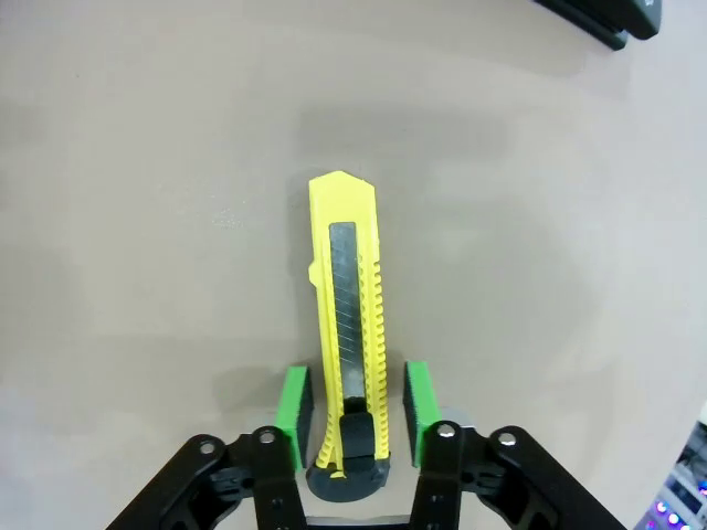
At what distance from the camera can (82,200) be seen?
12.9 centimetres

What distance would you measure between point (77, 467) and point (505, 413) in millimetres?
225

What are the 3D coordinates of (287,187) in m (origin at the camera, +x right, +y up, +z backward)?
(-0.023, 0.030, -0.138)

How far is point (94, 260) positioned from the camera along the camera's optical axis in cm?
13.6

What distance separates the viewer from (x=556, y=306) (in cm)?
16.3

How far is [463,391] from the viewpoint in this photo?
168 millimetres

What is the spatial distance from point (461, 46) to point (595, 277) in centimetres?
11.8

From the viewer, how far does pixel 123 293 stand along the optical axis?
141mm

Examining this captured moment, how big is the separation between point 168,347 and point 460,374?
0.12m

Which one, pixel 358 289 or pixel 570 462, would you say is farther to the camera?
pixel 570 462

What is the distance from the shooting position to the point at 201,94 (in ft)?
0.41

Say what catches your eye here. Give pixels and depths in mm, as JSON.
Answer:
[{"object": "yellow-and-black utility knife", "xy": [346, 320], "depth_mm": 145}]

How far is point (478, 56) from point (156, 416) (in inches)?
7.96

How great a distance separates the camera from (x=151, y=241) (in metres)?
0.14

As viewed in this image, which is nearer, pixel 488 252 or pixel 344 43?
pixel 344 43

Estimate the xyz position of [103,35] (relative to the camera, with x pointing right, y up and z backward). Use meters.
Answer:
(-0.097, 0.092, -0.113)

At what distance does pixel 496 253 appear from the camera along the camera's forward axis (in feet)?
0.50
